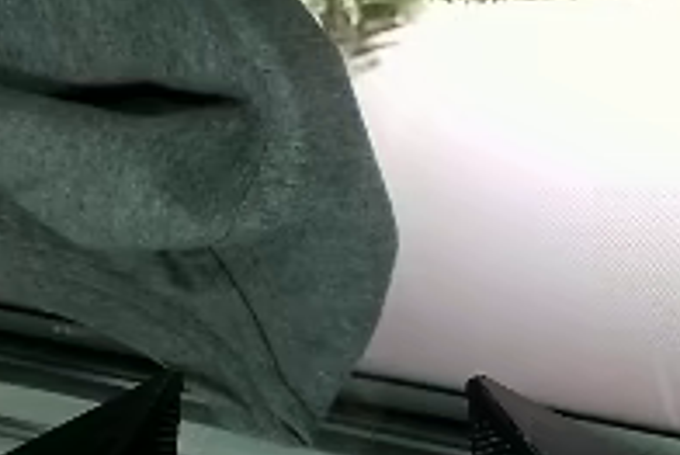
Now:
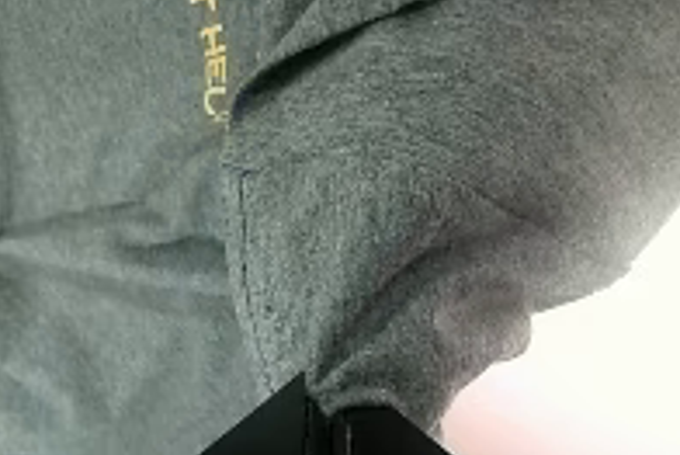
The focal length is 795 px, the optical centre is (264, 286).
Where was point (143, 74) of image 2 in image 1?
out of view
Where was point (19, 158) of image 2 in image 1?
out of view
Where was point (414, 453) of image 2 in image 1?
on the gripper
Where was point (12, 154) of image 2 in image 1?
out of view
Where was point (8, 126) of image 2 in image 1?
out of view
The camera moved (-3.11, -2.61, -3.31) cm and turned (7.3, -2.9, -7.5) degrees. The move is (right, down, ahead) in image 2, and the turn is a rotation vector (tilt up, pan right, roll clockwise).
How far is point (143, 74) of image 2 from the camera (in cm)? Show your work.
Same point in image 1: out of view, so can't triangulate
Depth by eye ≈ 26.5 cm
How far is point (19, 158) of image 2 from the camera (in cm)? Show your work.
Same point in image 1: out of view, so can't triangulate
Depth by eye ≈ 29.6 cm
